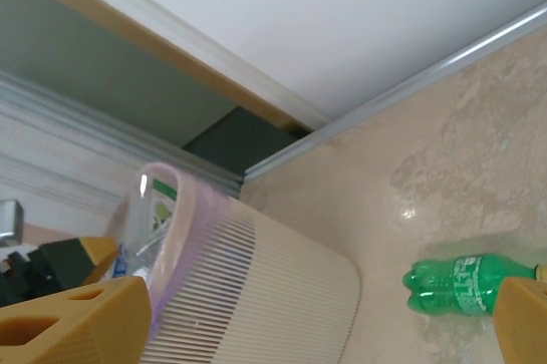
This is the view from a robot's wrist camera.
[request] How far are the gripper fingertips from the bottle? Report lengths in meters. Digits only.
[reply] 0.350
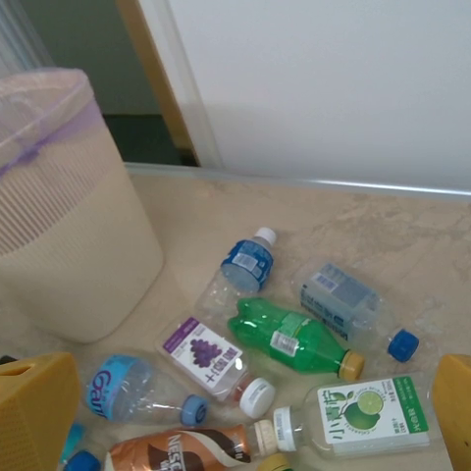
[request] How far are the gripper fingertips from the yellow cap at (x=350, y=368)? Report lengths in meters. Digits only.
[reply] 0.335
